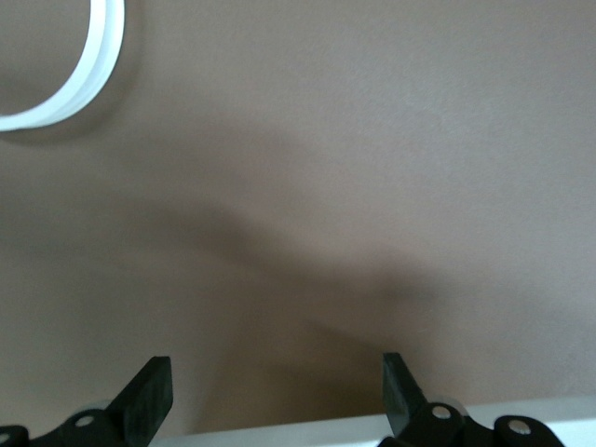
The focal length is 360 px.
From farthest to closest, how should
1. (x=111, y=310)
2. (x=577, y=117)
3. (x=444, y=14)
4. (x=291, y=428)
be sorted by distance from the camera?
(x=111, y=310)
(x=577, y=117)
(x=444, y=14)
(x=291, y=428)

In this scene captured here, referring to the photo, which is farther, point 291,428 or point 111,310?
point 111,310

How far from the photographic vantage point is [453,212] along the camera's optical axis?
10.17 inches

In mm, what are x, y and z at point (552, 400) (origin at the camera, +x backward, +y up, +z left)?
(-270, -131, -190)

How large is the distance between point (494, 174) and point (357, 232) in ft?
0.338

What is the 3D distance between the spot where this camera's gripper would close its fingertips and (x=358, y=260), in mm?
123

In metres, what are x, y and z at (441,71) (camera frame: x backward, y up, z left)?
(-0.229, 0.100, -0.090)

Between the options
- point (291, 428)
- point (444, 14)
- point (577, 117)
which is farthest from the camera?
point (577, 117)

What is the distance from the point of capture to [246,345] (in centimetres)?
28.9

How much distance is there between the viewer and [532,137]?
0.797 feet

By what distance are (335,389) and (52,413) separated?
9.54 inches

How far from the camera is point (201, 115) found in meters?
0.234

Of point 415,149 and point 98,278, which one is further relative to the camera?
point 98,278

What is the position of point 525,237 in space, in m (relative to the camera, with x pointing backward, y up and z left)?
(-0.265, -0.008, -0.166)

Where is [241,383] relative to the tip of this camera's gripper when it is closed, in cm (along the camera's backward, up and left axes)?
(-13.6, -6.8, 3.9)

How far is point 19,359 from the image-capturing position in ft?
0.948

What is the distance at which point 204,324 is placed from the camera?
0.925ft

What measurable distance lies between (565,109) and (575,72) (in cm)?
2.3

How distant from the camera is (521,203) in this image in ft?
0.843

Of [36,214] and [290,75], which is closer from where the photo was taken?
[290,75]

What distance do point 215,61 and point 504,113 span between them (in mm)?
191

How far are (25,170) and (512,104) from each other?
329mm

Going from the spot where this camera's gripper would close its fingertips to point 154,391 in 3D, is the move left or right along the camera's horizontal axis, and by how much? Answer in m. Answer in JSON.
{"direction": "left", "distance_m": 0.044}

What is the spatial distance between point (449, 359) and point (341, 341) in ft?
0.304

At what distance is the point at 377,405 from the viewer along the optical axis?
0.310 m

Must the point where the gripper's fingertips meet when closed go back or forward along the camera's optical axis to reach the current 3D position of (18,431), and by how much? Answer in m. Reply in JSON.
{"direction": "back", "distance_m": 0.066}

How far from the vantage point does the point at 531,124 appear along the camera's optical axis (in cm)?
24.0
